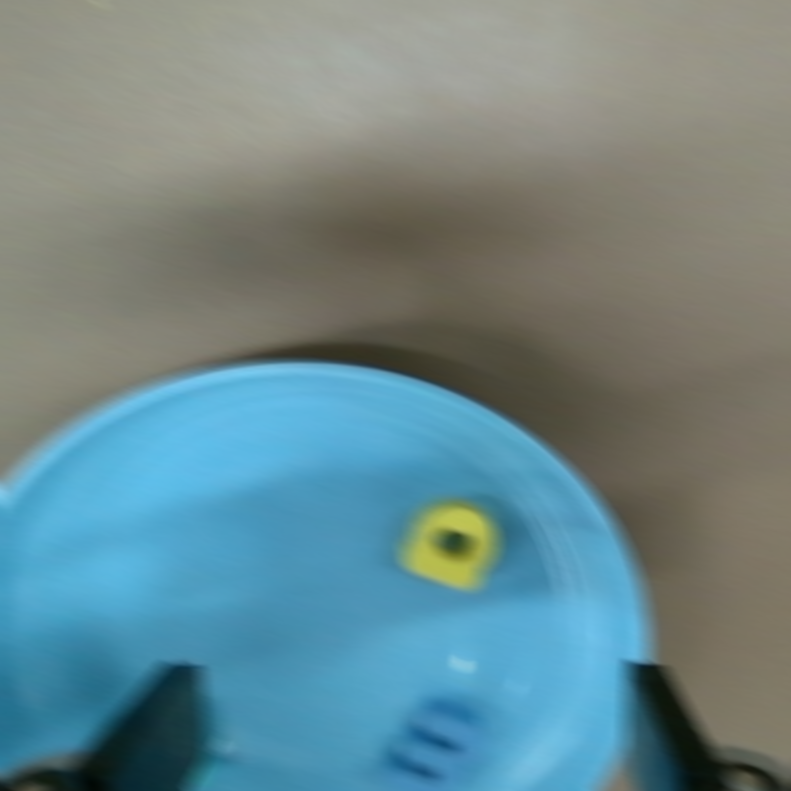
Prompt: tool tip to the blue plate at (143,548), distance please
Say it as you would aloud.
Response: Ten centimetres.

